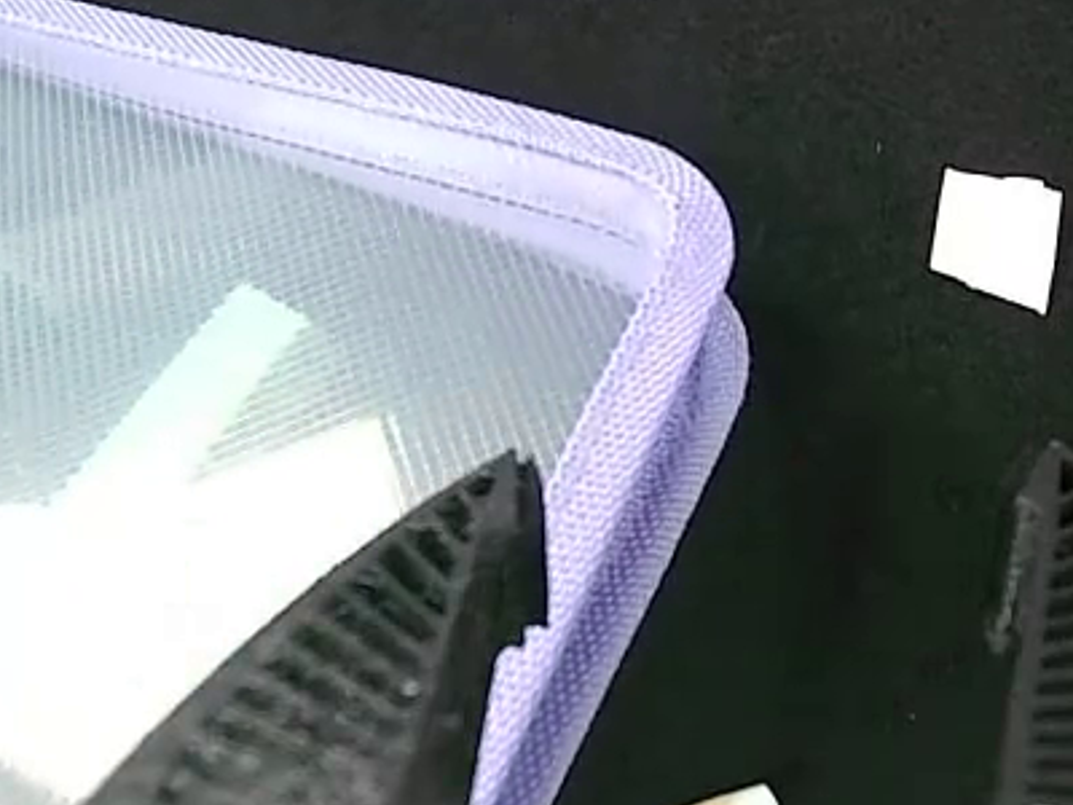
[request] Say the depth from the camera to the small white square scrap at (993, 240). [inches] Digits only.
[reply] 8.2
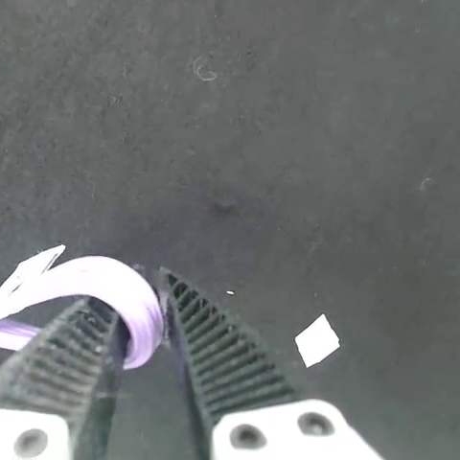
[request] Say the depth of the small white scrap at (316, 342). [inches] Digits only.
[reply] 9.7
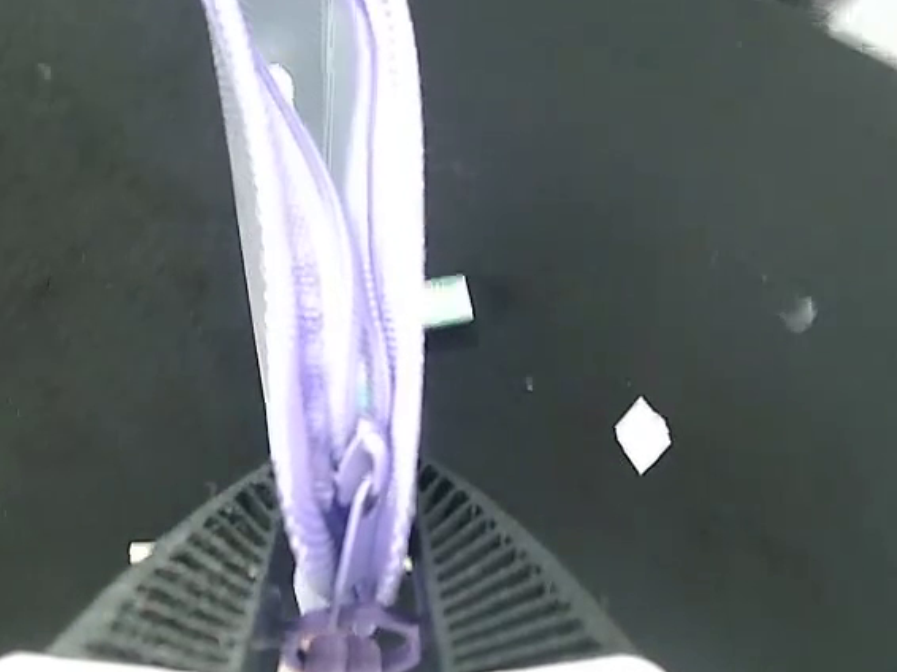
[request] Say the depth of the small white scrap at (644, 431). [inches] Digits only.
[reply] 13.3
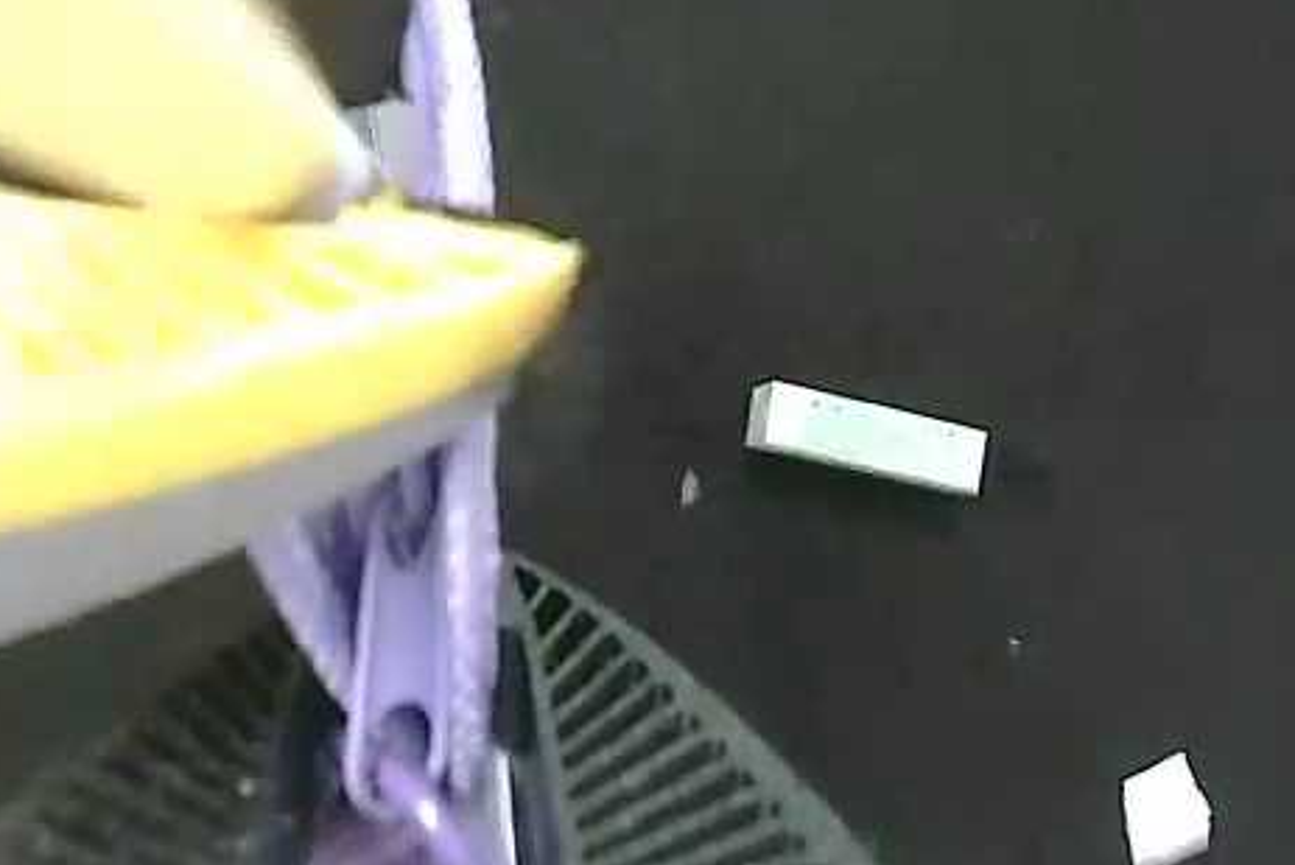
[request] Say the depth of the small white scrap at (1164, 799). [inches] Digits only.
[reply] 13.2
